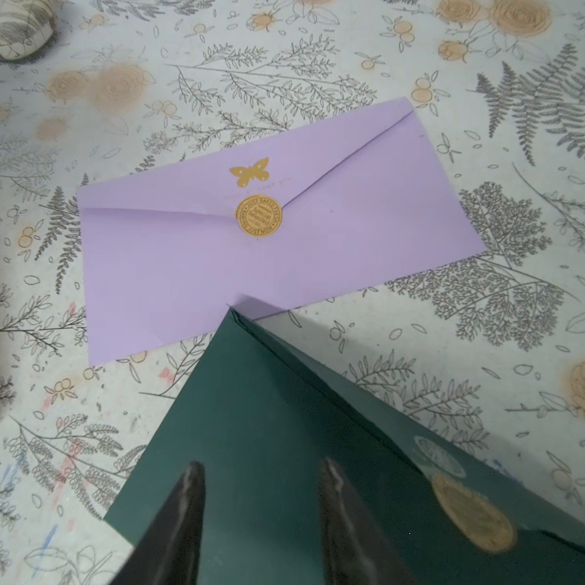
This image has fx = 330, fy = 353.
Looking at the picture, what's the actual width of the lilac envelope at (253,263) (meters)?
~0.107 m
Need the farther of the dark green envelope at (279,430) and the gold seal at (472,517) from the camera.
the dark green envelope
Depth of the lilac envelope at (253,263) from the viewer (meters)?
~0.186 m
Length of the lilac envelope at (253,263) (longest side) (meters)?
~0.221 m
